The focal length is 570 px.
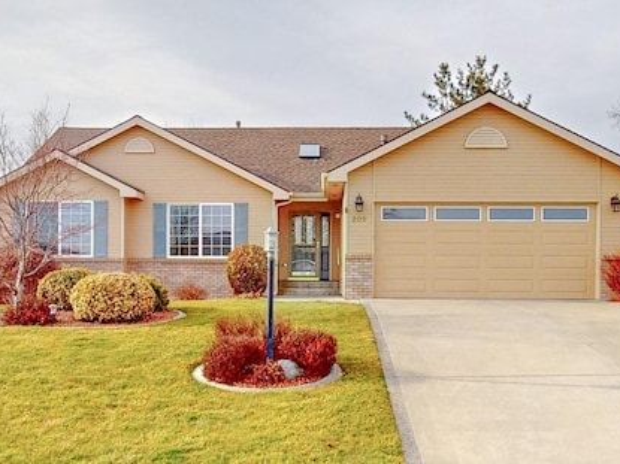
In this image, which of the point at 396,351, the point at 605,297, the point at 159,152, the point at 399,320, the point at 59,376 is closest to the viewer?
the point at 59,376

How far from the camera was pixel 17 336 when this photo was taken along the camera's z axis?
8426 millimetres

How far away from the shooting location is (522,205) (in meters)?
14.0

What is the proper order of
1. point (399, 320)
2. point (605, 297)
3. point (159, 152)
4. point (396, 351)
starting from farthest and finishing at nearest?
point (159, 152) → point (605, 297) → point (399, 320) → point (396, 351)

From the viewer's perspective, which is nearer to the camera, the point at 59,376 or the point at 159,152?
the point at 59,376

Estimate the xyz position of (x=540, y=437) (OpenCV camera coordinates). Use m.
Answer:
(2.08, 1.87, 5.22)

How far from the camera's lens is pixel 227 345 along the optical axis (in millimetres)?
6935

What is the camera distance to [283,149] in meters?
19.4

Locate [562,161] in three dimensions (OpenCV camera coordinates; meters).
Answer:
(6.10, -1.70, 13.91)

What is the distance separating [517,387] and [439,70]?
25.6m

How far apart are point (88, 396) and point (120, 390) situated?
1.07 feet

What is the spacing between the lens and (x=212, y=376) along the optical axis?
659cm

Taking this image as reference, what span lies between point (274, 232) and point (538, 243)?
9.03 meters

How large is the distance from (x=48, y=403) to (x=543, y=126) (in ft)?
39.9

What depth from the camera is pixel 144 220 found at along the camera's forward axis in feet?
52.5

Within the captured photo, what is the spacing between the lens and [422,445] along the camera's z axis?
16.5ft

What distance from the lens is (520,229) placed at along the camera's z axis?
13924 mm

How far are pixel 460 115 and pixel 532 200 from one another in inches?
106

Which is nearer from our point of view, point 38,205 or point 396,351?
point 396,351

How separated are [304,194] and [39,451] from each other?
40.3 feet

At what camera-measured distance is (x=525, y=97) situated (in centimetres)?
2826

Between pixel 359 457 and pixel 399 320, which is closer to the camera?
pixel 359 457

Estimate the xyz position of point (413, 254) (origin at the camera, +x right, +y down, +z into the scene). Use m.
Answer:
(2.51, 0.54, 13.99)
